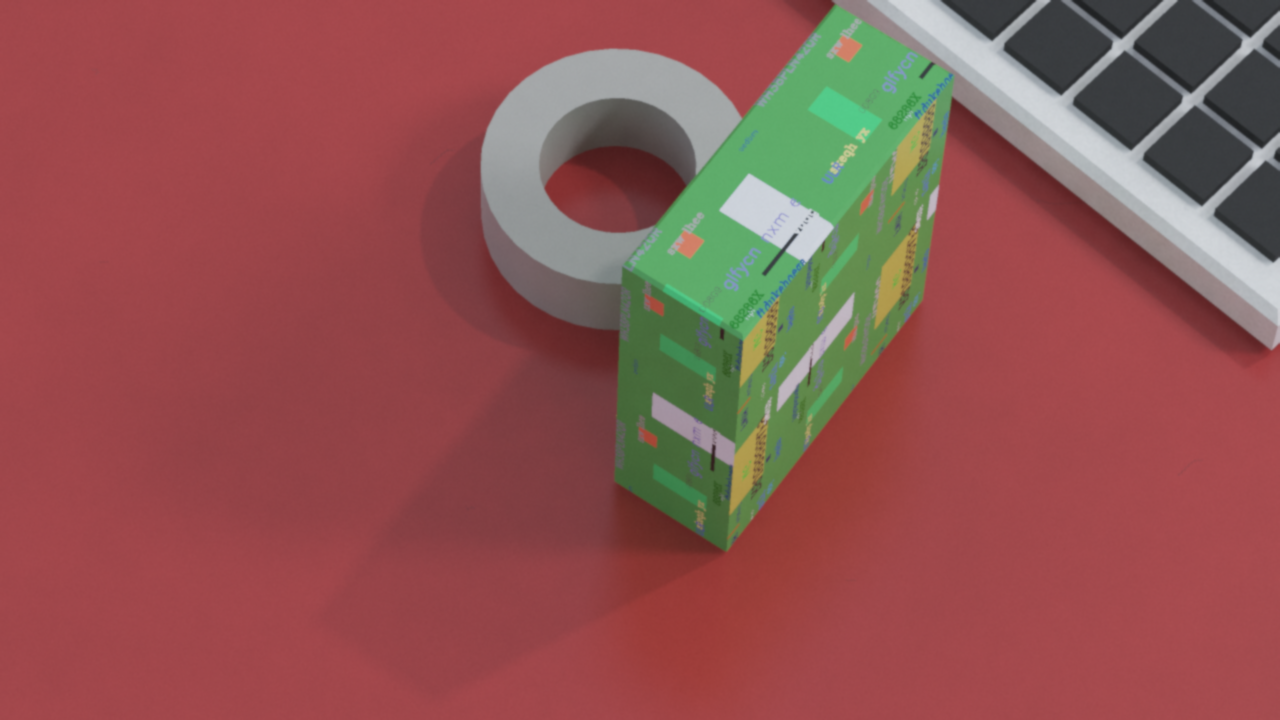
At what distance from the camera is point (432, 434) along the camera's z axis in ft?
3.315

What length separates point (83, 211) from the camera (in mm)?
1034

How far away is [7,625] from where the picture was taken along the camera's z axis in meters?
0.988

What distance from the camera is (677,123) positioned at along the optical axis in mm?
1025

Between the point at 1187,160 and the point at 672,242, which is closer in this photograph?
the point at 672,242

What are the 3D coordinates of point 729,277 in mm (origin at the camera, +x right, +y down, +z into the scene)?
(17, -15, 928)

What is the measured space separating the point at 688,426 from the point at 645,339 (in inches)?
1.01

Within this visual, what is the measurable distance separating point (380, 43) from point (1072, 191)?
0.486 ft

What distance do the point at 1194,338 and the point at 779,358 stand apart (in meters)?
0.113

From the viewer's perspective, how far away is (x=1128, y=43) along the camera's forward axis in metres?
1.042

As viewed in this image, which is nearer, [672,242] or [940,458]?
[672,242]

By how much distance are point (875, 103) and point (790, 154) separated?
0.065 feet

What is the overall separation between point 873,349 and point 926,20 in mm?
76

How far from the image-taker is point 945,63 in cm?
104.1

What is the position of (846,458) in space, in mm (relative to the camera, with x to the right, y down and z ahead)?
(41, 20, 1010)

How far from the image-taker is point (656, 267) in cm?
92.8

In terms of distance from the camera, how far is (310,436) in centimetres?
101.0

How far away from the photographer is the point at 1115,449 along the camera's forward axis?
101.2 centimetres

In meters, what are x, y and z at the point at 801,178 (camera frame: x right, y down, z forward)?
(0.030, -0.034, 0.938)

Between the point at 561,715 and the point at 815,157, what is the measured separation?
0.124 m

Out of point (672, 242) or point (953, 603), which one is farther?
point (953, 603)
